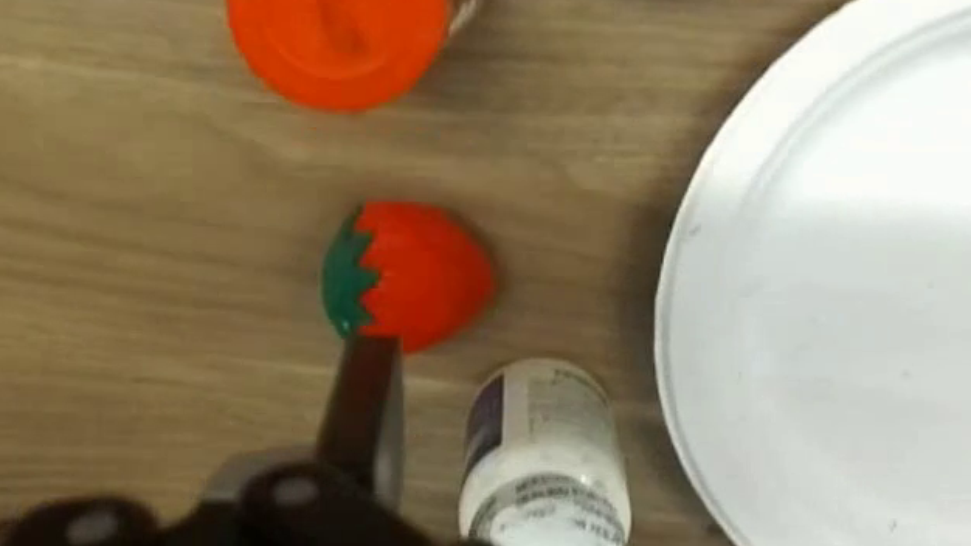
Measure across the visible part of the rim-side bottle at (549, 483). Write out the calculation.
Physical size ≈ 4.4 cm
Edge pixels: (464, 474), (629, 493)
Size in the image = √((629 - 464)² + (493 - 474)²) = 166 px
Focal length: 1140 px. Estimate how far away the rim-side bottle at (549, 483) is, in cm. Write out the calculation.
Depth = focal length × physical size / size in the image = 1140 × 4.4 / 166 = 30.2 cm
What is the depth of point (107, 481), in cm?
37.6
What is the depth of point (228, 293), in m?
0.35
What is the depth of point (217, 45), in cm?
33.4
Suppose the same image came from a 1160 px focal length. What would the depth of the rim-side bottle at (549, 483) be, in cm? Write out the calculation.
Depth = focal length × physical size / size in the image = 1160 × 4.4 / 166 = 30.7 cm
